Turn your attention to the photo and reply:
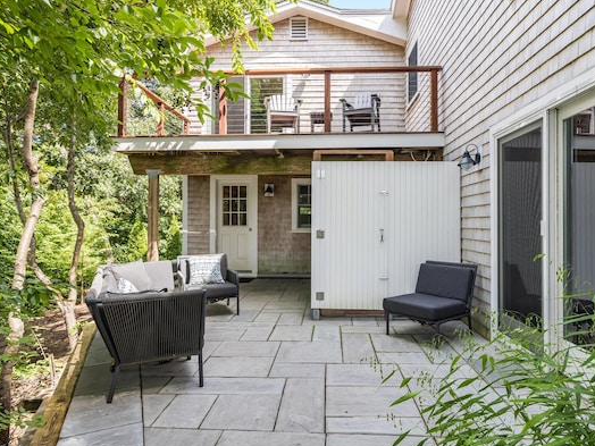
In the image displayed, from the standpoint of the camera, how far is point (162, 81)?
2.72 m

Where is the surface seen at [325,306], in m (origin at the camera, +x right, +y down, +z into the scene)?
(0.35, 1.04, 5.03)

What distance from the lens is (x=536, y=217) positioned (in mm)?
3184

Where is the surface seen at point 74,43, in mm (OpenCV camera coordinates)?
(-1234, -995, 2291)

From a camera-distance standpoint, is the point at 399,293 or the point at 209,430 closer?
the point at 209,430

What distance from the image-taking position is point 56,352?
6.12 metres

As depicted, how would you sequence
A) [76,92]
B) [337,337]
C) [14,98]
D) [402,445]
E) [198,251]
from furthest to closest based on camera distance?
1. [198,251]
2. [14,98]
3. [337,337]
4. [76,92]
5. [402,445]

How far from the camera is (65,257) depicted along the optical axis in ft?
26.4

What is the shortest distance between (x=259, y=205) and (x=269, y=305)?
11.4ft

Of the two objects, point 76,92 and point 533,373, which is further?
point 76,92

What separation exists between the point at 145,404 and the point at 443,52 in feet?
18.4

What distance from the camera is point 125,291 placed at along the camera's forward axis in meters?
3.99

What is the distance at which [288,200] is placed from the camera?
903 centimetres

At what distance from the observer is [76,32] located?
212 centimetres

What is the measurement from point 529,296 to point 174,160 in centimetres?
515

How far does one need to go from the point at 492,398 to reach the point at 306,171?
13.6 feet

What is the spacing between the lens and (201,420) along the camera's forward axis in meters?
2.53

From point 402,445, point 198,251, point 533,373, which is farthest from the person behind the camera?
point 198,251

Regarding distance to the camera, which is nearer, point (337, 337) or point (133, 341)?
point (133, 341)

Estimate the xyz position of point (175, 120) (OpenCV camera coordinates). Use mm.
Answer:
(-4417, -3711, 14884)

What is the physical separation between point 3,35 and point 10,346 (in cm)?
301

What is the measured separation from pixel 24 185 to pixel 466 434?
17.4 ft

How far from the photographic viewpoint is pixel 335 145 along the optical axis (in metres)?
5.76
